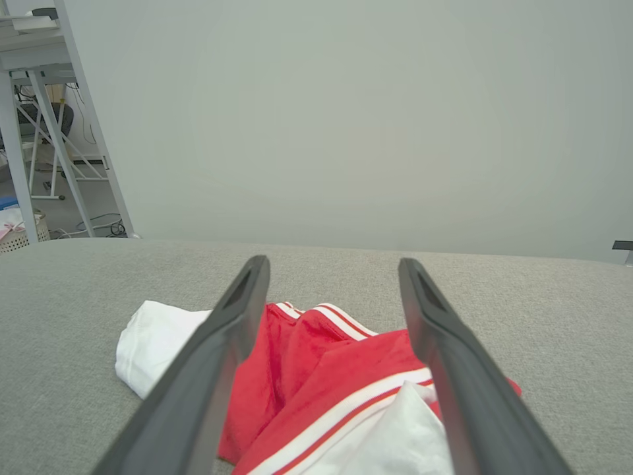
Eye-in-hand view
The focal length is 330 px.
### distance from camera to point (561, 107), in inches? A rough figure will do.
22 inches

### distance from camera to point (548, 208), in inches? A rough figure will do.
25 inches

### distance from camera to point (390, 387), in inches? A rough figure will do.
8 inches

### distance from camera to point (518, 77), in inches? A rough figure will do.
21 inches

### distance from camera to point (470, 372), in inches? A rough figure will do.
3 inches

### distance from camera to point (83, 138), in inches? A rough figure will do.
105 inches

